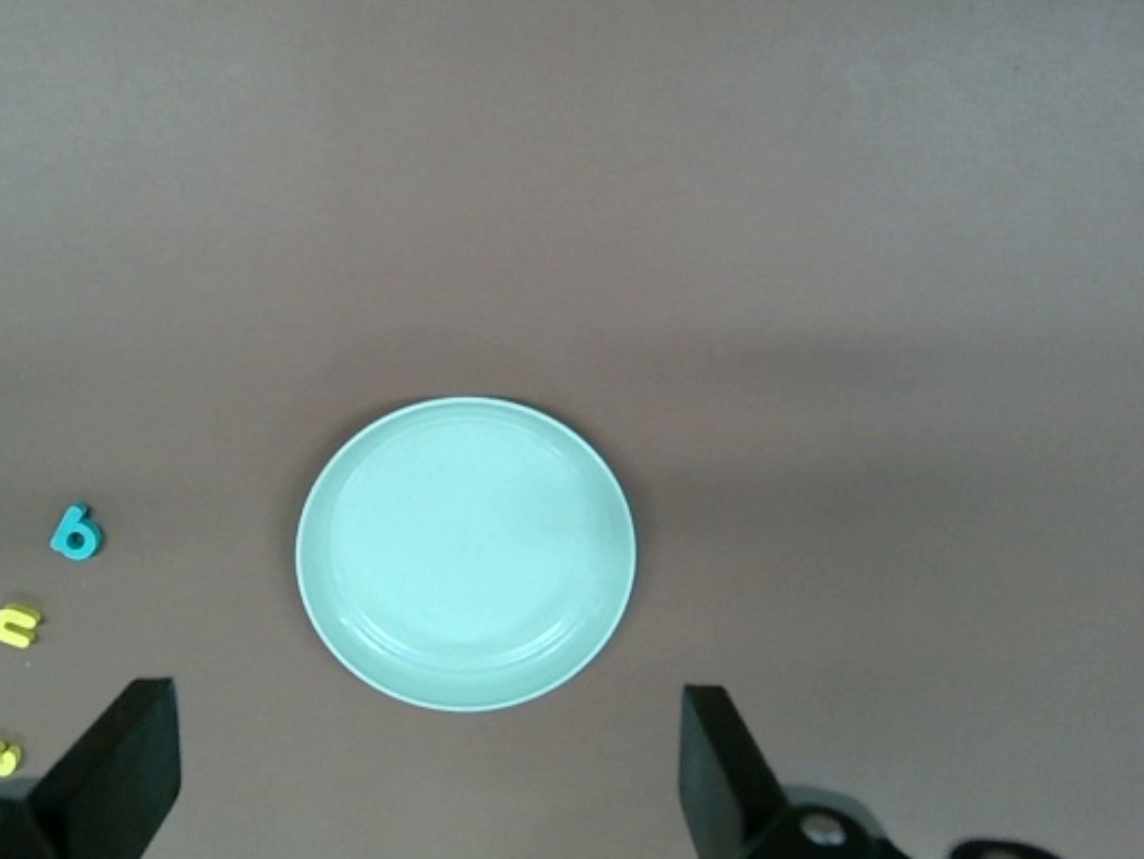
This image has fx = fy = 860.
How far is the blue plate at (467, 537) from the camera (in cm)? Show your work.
Physical size ≈ 19.7 cm
Opposite edges: (297, 554), (634, 554)
Apparent size = 634 − 297 = 337 px
Depth = focal length × physical size / apparent size = 860 × 19.7 / 337 = 50.3 cm
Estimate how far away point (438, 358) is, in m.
0.495
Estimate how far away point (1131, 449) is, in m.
0.518
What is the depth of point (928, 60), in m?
0.464
